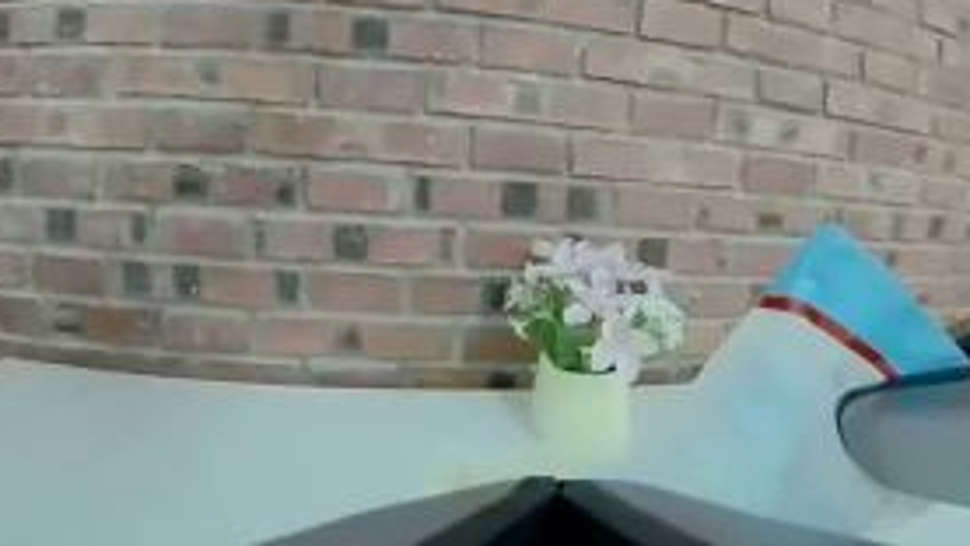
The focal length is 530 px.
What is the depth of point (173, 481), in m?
0.359
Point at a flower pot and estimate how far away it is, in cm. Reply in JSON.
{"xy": [579, 414], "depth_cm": 48.9}
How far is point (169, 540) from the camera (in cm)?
29.7
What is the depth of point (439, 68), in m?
0.555
